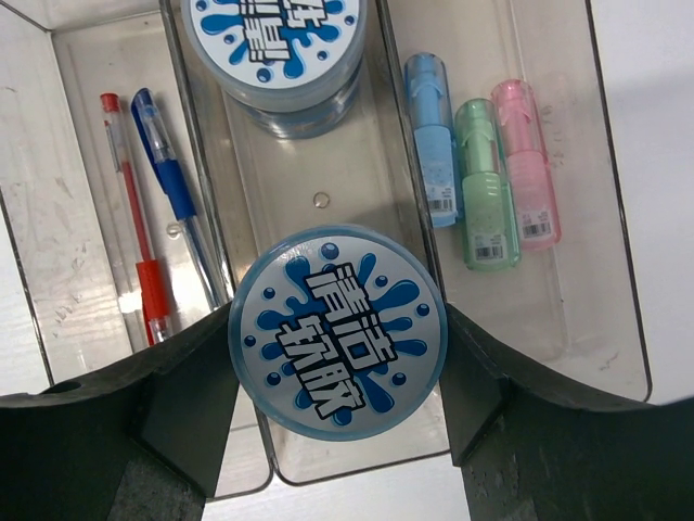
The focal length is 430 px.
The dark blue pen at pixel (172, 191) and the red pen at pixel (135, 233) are 3.2 centimetres apart.
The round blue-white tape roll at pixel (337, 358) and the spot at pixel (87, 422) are 6.9 centimetres apart.
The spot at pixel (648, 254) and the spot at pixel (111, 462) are 26.2 centimetres apart.
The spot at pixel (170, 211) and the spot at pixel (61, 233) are 5.9 centimetres apart.
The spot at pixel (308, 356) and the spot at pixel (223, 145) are 14.2 centimetres apart.
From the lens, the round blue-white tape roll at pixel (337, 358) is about 12.0 centimetres away.
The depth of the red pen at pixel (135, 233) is 22.1 centimetres.
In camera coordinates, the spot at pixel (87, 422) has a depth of 6.1 centimetres.
